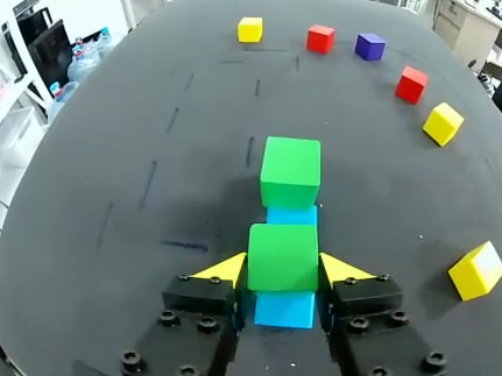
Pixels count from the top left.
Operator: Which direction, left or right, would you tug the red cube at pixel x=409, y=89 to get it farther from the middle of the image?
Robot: Right
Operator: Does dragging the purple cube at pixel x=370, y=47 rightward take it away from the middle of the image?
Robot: Yes
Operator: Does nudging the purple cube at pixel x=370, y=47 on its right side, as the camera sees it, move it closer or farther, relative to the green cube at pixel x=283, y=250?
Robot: Closer
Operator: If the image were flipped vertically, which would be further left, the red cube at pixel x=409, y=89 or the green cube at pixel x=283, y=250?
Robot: The green cube
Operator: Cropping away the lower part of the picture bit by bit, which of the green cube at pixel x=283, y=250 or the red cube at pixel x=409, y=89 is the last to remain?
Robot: The red cube
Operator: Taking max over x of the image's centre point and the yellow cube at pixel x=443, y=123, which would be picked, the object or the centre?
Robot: The object
